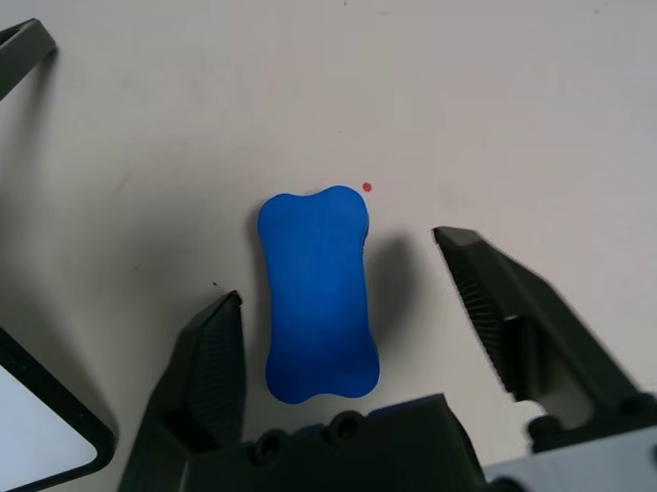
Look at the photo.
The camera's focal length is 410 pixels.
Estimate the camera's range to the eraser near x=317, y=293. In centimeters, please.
14.7 cm
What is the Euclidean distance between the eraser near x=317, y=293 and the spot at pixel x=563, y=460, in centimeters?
9.6 cm
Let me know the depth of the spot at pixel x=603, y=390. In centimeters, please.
6.6 cm
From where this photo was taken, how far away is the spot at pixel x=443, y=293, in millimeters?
169 mm
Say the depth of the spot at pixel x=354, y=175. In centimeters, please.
16.4 cm
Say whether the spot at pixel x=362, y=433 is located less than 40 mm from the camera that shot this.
no
